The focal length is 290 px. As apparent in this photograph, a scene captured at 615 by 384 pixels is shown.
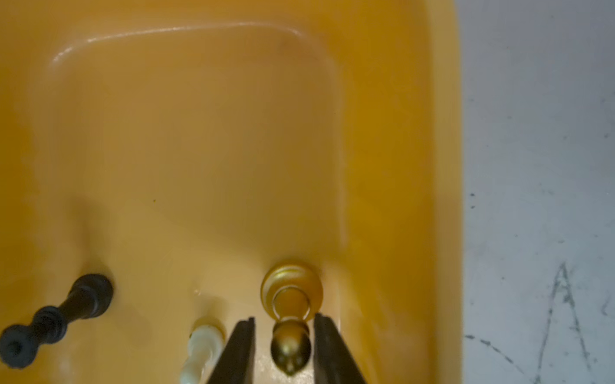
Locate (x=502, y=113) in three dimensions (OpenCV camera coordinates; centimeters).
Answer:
(7.9, -3.1, 12.6)

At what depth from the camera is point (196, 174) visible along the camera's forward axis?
0.122 metres

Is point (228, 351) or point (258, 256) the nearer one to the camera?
point (228, 351)

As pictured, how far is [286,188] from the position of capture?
12.4cm

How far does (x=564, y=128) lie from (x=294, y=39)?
11.5 centimetres

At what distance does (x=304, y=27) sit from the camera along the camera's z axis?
0.111 m

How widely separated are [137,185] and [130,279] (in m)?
0.040

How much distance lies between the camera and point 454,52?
0.058 meters

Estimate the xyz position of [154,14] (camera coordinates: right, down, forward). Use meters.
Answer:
(-0.061, -0.066, 0.106)

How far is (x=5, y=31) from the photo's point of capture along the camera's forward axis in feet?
0.301

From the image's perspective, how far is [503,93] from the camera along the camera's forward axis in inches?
4.93

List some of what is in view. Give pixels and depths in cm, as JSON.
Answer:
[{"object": "orange-yellow storage box", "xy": [183, 117], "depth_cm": 11.8}]

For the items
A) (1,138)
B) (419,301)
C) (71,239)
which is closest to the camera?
(419,301)

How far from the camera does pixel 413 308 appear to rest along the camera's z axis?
0.255 feet

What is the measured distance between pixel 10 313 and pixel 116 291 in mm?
39

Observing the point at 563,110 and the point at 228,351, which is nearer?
the point at 228,351

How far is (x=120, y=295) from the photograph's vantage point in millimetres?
128

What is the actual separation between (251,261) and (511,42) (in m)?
0.136
